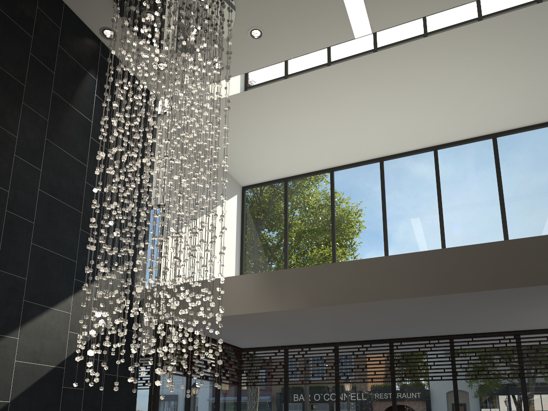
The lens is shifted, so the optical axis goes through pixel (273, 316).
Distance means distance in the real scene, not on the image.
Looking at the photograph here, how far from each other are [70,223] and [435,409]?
5.34 meters

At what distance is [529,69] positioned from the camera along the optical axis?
5.89 meters

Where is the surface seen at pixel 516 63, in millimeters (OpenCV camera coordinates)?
(3043, -3172, 5799)

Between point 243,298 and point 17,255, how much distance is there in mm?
2437

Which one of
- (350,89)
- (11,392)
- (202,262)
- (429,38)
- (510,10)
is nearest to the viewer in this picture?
(11,392)

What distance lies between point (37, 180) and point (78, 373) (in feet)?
6.39

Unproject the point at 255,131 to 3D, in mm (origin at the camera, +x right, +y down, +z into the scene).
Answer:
(-295, -2867, 7173)

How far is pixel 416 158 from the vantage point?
7.60 m

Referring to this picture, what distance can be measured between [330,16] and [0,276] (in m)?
4.40

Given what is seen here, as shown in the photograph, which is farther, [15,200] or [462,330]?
[462,330]

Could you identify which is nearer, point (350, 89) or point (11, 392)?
point (11, 392)

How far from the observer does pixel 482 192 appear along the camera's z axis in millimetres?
7064

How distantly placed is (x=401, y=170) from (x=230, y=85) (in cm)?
315

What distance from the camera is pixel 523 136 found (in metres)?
7.00

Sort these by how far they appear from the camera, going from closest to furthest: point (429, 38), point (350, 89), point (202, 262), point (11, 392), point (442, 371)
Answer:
1. point (11, 392)
2. point (429, 38)
3. point (350, 89)
4. point (442, 371)
5. point (202, 262)

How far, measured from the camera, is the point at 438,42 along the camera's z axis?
5.47m

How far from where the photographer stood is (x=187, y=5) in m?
5.01

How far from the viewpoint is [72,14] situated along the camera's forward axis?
16.7 ft

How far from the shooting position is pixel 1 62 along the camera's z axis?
4214mm

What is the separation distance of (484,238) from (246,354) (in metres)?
4.18

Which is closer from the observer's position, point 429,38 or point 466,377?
point 429,38

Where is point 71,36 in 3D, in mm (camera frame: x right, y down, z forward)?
(-2214, -3058, 5045)

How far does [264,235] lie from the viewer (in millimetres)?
8418
